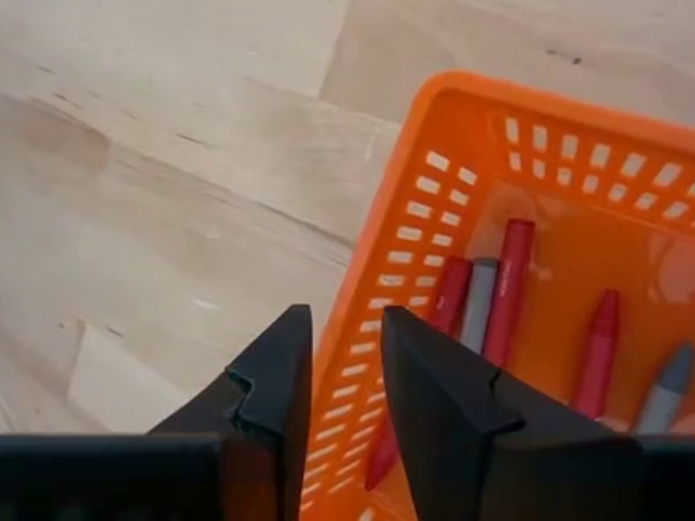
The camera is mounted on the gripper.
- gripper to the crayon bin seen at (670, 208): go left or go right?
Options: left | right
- right
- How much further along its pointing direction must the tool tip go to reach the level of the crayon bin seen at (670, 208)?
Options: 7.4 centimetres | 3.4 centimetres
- 3.4 centimetres
